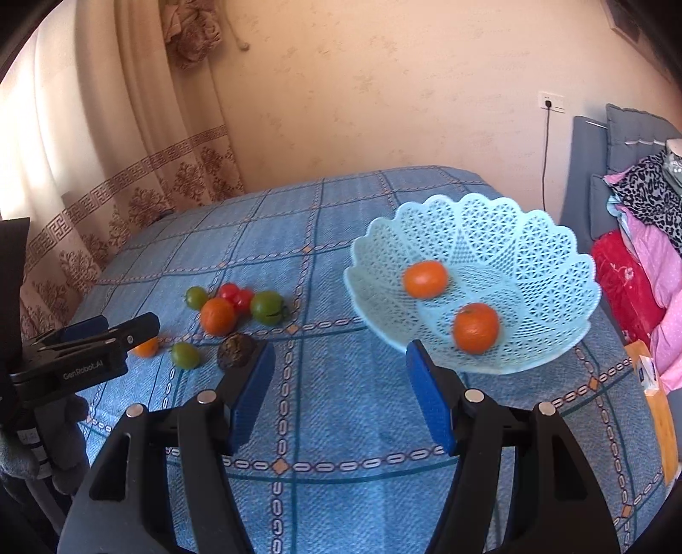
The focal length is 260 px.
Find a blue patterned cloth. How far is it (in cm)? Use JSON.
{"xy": [342, 468], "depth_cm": 14.0}
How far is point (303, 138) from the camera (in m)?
0.997
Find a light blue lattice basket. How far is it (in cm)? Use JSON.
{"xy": [507, 258], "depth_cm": 23.4}
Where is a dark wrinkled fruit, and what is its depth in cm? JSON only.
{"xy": [235, 350], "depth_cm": 20.4}
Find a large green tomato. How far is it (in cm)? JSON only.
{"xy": [266, 304], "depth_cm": 23.7}
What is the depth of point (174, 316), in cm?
28.0
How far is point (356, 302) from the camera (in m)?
0.179
